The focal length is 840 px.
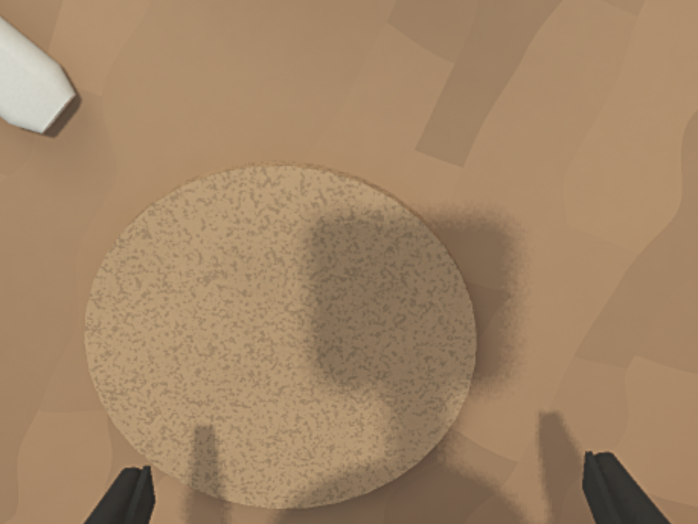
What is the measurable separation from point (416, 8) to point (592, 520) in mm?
142

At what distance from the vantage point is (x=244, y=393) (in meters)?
0.20

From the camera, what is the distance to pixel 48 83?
17.0 centimetres

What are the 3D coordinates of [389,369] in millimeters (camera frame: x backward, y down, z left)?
(-201, 26, -10)

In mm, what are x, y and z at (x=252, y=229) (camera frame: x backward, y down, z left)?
(-187, -7, 21)

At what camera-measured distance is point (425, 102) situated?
0.18 m

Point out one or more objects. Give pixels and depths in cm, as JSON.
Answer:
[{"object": "coaster", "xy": [281, 334], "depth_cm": 19.8}]

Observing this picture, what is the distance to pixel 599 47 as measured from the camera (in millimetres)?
175

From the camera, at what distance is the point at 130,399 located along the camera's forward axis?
0.20 meters

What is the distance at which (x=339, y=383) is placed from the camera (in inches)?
7.99

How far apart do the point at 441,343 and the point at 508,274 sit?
2.3 cm

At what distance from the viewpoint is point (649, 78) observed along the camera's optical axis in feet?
0.58

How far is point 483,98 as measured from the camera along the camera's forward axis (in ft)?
0.59

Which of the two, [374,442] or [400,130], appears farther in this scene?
[374,442]

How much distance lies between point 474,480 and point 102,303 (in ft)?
0.34
